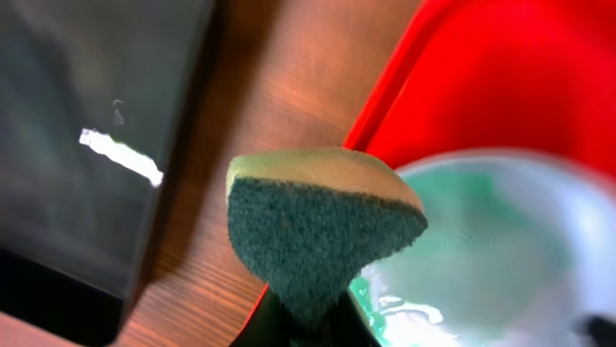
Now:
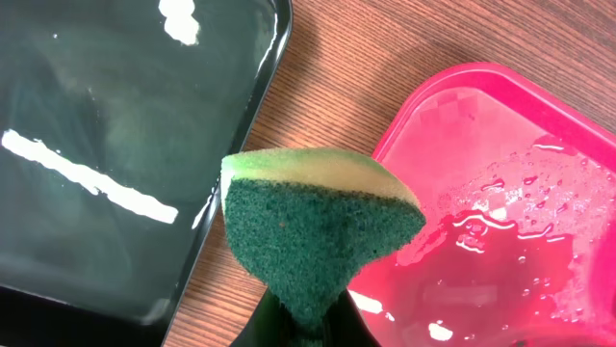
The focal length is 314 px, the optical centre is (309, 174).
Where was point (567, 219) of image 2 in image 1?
out of view
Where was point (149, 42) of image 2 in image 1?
out of view
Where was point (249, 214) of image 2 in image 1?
moved
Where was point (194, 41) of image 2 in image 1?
out of view
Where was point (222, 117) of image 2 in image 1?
[192, 56]
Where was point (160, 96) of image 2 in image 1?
[125, 33]
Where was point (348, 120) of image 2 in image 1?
[343, 57]
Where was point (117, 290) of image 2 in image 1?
[98, 257]
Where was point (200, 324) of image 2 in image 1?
[184, 305]
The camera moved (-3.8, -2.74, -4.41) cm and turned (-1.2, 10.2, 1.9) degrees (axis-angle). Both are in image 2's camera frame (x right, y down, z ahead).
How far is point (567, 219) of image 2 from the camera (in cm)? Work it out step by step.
In image 1: out of view, so can't triangulate
Depth by eye: about 23.3 cm
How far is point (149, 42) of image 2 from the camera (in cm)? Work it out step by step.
In image 1: out of view, so can't triangulate
Depth by eye: about 17.6 cm
